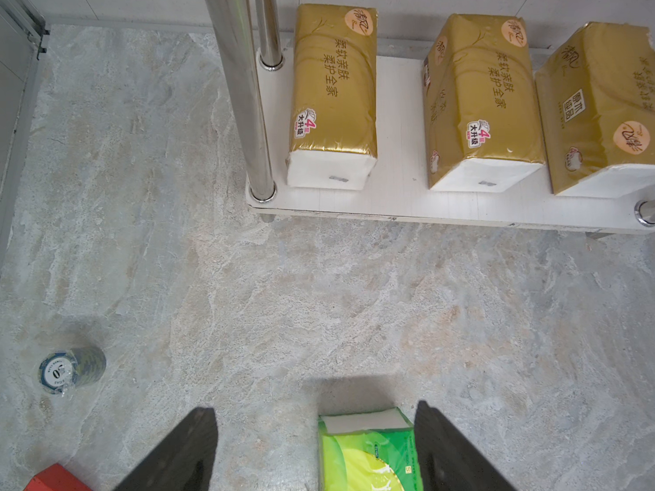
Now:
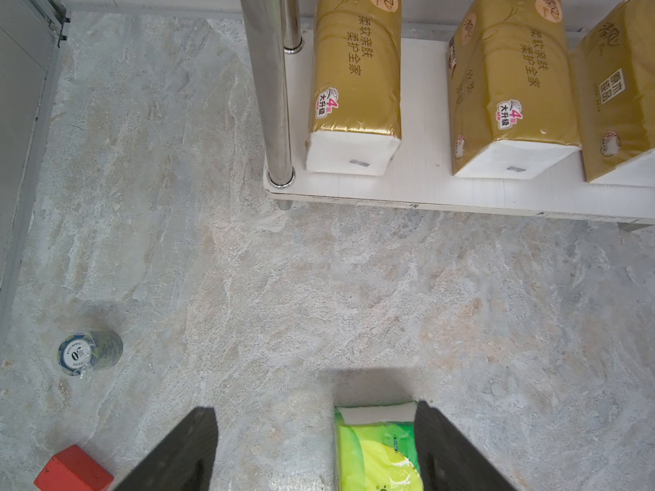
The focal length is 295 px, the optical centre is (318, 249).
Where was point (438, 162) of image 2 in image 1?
[414, 176]
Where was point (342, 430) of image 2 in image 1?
[325, 439]
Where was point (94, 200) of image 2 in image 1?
[76, 214]
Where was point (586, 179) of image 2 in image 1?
[553, 191]
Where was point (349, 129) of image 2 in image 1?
[327, 148]
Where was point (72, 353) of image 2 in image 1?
[53, 370]
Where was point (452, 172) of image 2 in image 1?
[428, 186]
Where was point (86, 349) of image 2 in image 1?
[68, 367]
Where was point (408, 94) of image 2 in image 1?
[386, 111]
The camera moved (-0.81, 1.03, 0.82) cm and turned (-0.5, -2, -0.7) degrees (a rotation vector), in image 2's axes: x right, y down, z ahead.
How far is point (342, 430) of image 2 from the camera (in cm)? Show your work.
In image 1: (325, 439)
Lens distortion: small, but non-square pixels can throw off triangulation
Depth by eye ≈ 27.2 cm
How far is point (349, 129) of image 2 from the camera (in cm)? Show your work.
In image 1: (327, 148)
Lens distortion: small, but non-square pixels can throw off triangulation
Depth by eye ≈ 24.7 cm
